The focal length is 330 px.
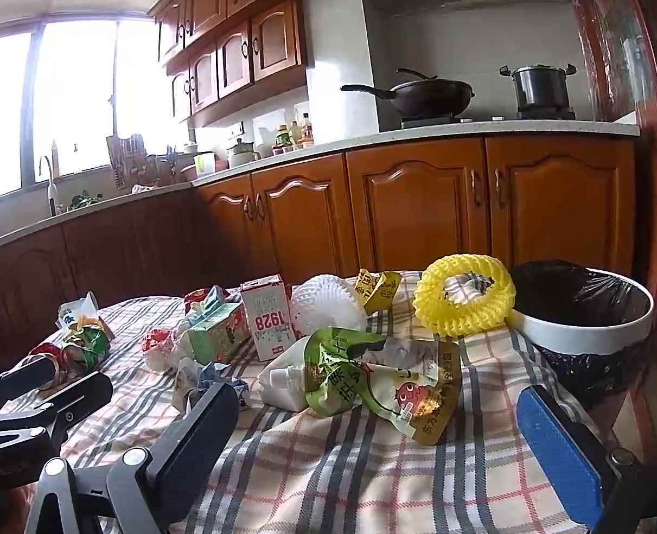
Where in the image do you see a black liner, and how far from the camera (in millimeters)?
[586, 318], 343 millimeters

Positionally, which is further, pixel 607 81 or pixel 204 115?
pixel 204 115

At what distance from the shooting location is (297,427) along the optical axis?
0.20 metres

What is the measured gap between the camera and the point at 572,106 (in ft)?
3.15

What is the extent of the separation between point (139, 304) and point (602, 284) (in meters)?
0.80

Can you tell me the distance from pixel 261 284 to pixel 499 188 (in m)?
0.72

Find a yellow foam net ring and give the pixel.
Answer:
(464,302)

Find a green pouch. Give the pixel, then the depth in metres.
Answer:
(369, 378), 0.217 metres

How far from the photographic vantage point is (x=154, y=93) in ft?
5.84

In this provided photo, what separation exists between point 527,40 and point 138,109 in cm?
214.7

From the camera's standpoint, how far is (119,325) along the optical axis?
0.52 m

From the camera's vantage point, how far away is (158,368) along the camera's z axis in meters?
0.32

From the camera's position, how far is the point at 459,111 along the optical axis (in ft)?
3.33

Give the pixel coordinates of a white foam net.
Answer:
[329,305]

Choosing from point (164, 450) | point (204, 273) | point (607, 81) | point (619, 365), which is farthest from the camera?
point (204, 273)

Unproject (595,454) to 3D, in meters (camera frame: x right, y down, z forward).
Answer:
(0.064, 0.046, 0.052)

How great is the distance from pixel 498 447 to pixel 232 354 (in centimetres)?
28.5

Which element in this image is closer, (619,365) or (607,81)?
(619,365)

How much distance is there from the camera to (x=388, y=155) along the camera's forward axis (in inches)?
36.57

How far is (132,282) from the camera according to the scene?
1.25 meters

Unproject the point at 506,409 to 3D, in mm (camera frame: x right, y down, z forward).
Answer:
(119, 97, 188)
